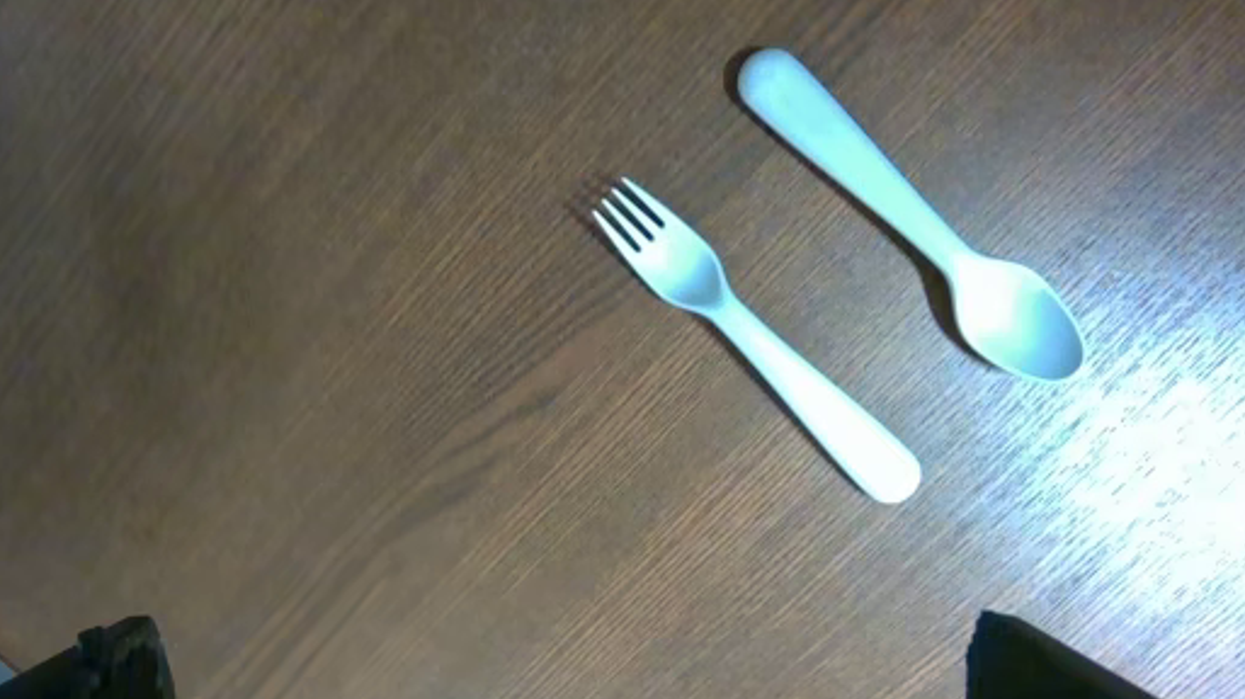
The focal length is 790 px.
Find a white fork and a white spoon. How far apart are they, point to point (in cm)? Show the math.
White fork: pixel (661, 246), depth ≈ 29.1 cm
White spoon: pixel (1018, 324), depth ≈ 28.3 cm
Difference across the image ≈ 13.1 cm
Depth difference = 29.1 − 28.3 = 0.8 cm
Distance = √(difference across the image² + depth difference²) = √(13.1² + 0.8²) = 13.1 cm
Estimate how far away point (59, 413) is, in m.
0.326
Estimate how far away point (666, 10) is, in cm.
28.3
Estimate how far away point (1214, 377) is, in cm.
28.8
